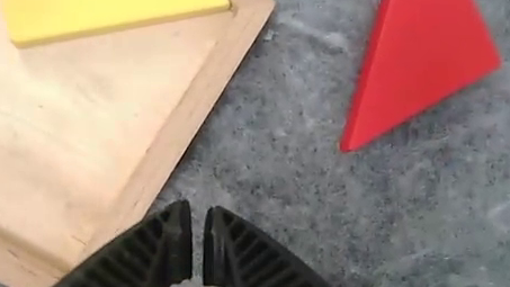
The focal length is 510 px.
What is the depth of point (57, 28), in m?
0.160
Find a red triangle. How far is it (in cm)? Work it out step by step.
Position in the image: (419, 36)
Endpoints: (375, 20), (500, 57)
Size in pixels = √((500 - 375)² + (57 - 20)²) = 130 px
Actual size ≈ 4.9 cm
Depth = focal length · actual size / size in pixels = 510 · 4.9 / 130 = 19.2 cm
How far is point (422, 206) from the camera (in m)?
0.190
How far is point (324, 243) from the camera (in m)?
0.183
